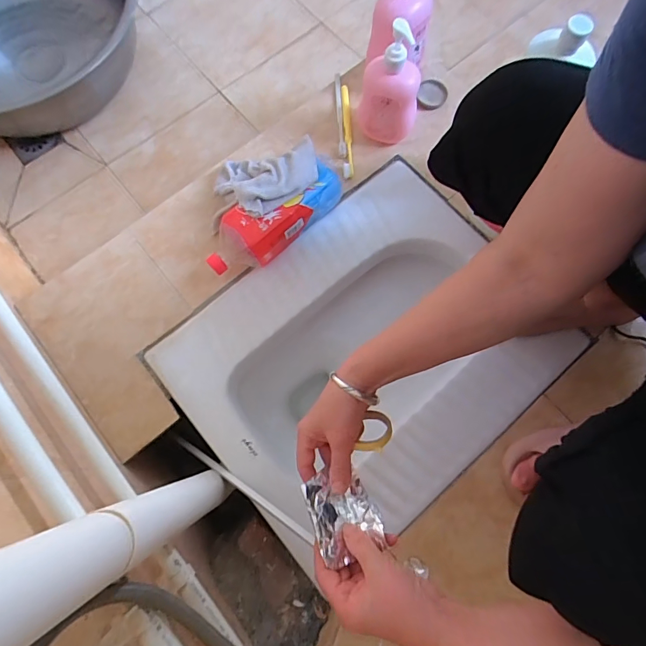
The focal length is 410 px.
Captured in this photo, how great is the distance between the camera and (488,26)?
1028 millimetres

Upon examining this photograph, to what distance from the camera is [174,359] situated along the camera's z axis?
601 mm

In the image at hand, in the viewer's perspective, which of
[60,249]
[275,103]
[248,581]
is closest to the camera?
[248,581]

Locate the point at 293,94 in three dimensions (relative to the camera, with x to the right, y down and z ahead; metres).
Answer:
(-0.069, -0.535, 0.967)

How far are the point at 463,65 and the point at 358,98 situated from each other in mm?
423

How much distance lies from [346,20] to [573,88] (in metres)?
0.882

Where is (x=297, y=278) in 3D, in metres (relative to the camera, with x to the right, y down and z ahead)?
(-0.038, -0.069, 0.631)

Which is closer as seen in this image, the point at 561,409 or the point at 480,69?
the point at 561,409

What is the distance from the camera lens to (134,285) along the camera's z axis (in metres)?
0.632

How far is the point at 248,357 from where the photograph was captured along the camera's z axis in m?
0.606

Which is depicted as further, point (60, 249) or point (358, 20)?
point (358, 20)

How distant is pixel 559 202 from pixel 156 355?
53.2 cm

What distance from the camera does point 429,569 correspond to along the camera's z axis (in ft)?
1.673

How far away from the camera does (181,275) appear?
2.098ft

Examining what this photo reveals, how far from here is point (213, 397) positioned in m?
0.591

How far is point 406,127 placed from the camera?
66.4 centimetres

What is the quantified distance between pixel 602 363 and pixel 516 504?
243 mm

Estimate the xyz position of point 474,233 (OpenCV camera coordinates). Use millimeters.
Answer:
(244, -143, 665)

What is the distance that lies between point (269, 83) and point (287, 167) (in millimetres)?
512

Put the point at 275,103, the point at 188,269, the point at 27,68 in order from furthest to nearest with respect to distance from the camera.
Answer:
the point at 27,68
the point at 275,103
the point at 188,269

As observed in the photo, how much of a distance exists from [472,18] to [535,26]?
6.98 inches

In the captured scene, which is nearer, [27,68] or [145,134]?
[145,134]

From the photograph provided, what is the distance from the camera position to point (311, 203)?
0.598m
